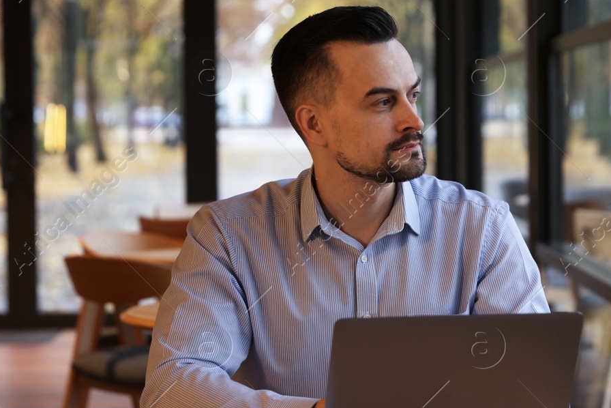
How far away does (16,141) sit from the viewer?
649cm

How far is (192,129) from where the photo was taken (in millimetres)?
6519

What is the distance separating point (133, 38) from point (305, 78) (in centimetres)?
481

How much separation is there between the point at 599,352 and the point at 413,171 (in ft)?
6.00

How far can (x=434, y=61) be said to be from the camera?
6510 millimetres

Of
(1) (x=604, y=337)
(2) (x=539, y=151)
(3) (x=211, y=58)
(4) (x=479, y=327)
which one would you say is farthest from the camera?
(3) (x=211, y=58)

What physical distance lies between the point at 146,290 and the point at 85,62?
3.48 meters

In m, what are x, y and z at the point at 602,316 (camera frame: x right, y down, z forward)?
(0.94, 0.35, 3.28)

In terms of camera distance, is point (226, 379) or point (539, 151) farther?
point (539, 151)

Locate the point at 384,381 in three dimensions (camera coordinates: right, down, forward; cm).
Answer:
(9, 21, 126)

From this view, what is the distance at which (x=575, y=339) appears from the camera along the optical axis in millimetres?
1273

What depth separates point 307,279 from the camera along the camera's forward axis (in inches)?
69.4

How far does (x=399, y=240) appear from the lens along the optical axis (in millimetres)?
1795

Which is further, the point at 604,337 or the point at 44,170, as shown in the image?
the point at 44,170

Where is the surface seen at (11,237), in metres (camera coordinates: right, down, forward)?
(-1.80, 0.21, 6.51)

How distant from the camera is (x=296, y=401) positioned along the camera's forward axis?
151 cm

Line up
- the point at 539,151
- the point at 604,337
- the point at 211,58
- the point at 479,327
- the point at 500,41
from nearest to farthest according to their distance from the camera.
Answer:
the point at 479,327 < the point at 604,337 < the point at 539,151 < the point at 500,41 < the point at 211,58

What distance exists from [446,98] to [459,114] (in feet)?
0.76

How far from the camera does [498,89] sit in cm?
525

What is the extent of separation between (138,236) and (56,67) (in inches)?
99.8

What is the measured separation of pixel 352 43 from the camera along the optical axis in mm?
1819

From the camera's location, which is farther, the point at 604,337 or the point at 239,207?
the point at 604,337

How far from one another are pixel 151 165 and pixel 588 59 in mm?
3600
